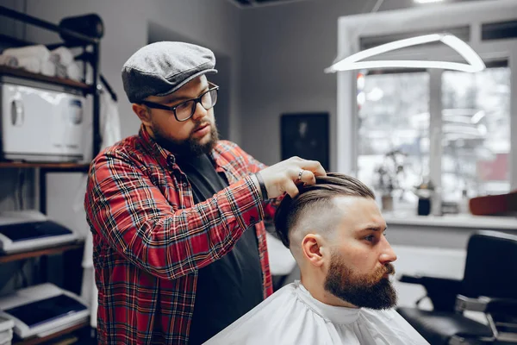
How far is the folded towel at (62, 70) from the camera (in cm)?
227.8
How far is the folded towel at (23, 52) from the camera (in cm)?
209.0
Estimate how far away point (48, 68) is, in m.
2.162
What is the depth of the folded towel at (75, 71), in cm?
233.0
